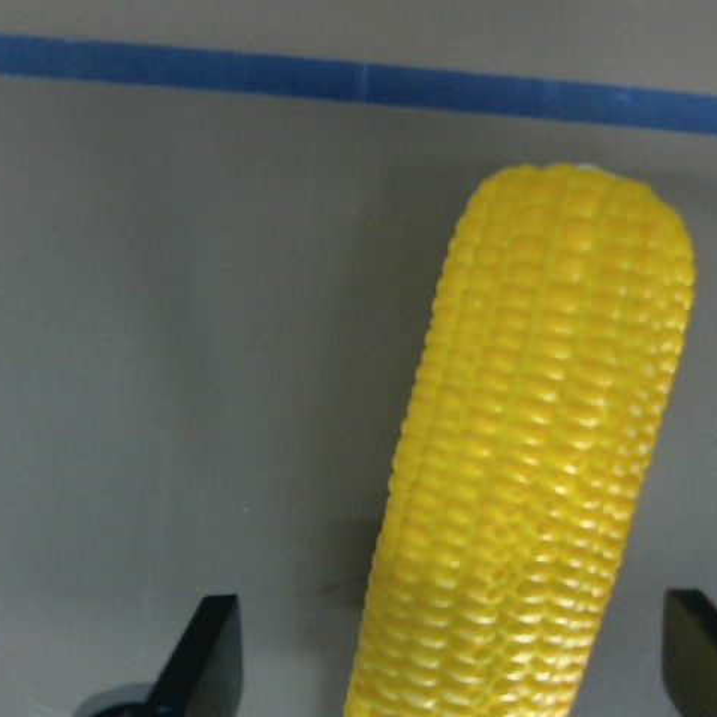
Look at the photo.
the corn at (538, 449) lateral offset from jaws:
right 1.4 centimeters
